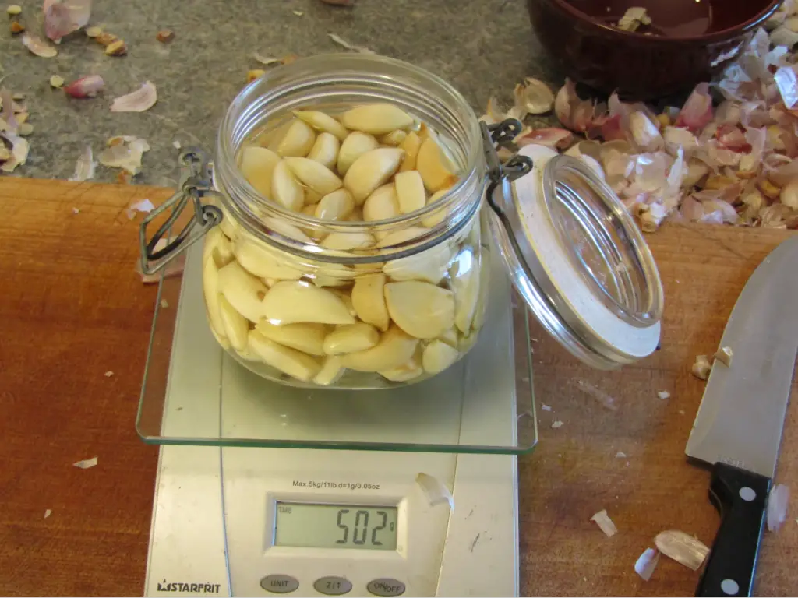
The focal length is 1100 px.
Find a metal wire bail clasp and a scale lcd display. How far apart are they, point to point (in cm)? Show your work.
Metal wire bail clasp: at (177, 205), depth: about 41.4 cm
Scale lcd display: at (337, 525), depth: about 41.0 cm
Difference in the image plane: about 13.5 cm
Depth difference = 41.4 - 41.0 = 0.4 cm
Total distance = sqrt(difference in the image plane^2 + depth difference^2) = sqrt(13.5^2 + 0.4^2) = 13.5 cm
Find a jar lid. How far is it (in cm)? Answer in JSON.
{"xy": [578, 260], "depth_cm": 40.9}
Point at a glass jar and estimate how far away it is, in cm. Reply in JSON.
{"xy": [418, 254], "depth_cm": 38.9}
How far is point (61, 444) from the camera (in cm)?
44.0
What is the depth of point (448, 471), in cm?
42.6
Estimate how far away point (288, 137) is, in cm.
42.3
